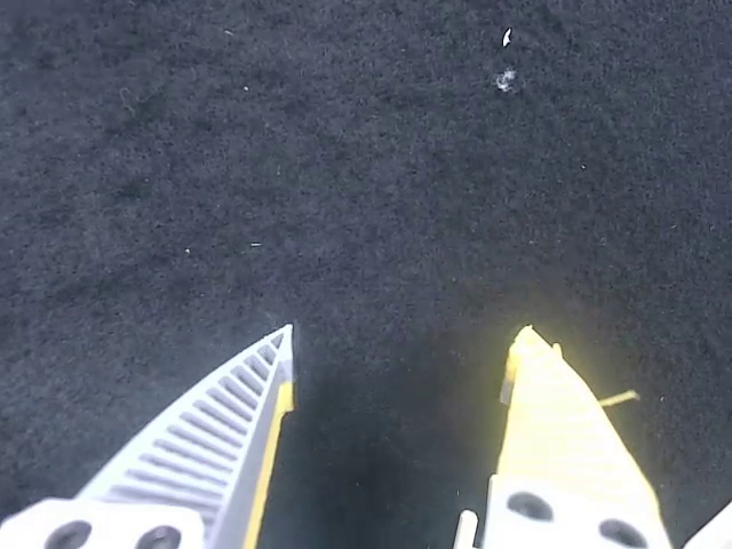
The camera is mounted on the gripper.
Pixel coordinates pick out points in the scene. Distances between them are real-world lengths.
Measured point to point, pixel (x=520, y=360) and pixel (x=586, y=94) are 13.3 cm apart.
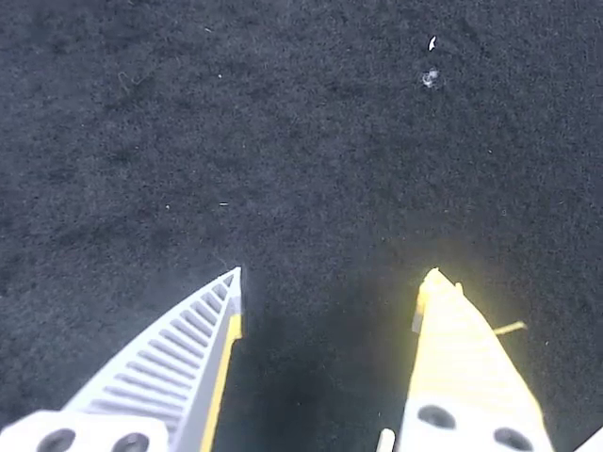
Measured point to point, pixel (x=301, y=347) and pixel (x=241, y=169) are 7.2 cm apart.
